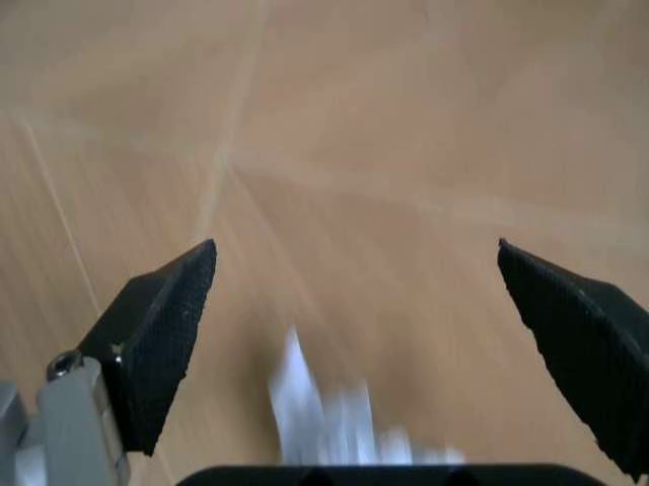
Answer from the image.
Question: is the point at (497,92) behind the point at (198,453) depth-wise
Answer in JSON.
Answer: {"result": true}

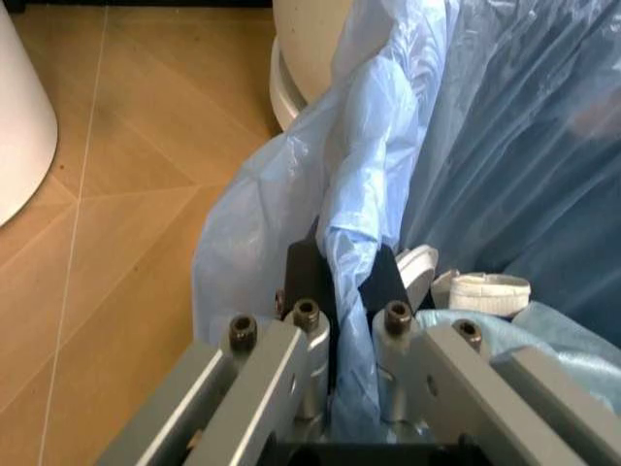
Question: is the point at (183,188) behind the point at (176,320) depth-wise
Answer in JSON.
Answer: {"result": true}

